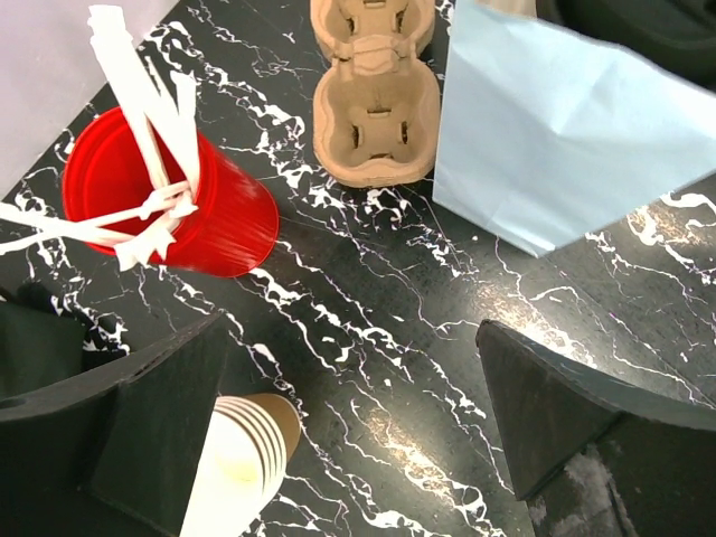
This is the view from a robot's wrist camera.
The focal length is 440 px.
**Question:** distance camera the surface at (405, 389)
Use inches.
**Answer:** Its depth is about 15.8 inches.

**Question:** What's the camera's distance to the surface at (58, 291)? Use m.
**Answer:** I'd say 0.463 metres.

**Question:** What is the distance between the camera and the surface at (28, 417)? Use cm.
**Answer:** That's 6.0 centimetres.

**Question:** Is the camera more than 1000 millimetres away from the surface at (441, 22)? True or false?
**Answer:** False.

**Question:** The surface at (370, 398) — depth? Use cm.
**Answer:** Looks like 40.4 centimetres.

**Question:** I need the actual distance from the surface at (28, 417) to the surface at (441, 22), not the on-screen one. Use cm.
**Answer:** About 47.4 centimetres.

